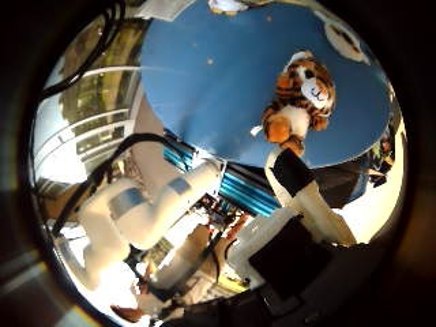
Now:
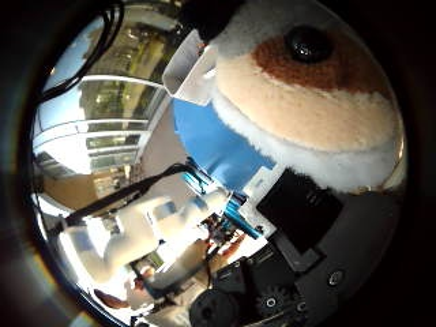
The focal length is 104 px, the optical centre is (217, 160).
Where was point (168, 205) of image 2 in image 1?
[129, 193]
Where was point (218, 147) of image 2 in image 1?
[194, 98]
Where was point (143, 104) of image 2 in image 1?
[122, 93]
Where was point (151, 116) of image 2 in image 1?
[131, 103]
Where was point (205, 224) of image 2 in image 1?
[201, 207]
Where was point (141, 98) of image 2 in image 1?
[119, 88]
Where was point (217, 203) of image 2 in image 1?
[207, 182]
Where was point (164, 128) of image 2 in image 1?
[146, 112]
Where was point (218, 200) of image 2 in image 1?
[208, 178]
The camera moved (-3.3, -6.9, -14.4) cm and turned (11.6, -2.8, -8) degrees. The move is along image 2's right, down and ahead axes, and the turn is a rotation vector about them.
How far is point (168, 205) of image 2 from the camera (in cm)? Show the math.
Match in image 1: (129, 193)
Lens distortion: too large to triangulate
Depth: about 34.2 cm
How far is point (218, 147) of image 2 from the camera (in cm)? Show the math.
Match in image 1: (194, 98)
Lens distortion: too large to triangulate
Depth: about 43.8 cm
